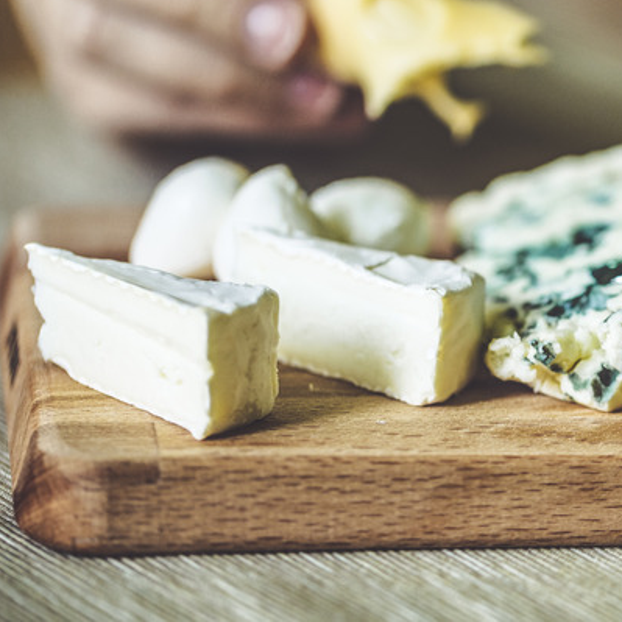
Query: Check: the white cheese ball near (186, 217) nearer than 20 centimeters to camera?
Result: No.
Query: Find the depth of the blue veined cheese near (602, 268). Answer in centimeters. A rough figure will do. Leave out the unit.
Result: 39
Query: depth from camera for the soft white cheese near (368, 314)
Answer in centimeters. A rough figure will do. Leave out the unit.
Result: 36
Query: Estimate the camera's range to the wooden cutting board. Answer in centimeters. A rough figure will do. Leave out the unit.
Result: 34
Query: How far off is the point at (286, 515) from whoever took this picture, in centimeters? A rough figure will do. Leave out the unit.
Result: 33
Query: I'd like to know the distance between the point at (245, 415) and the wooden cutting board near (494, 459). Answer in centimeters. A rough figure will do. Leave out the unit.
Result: 5
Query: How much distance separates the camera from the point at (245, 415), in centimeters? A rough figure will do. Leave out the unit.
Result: 34
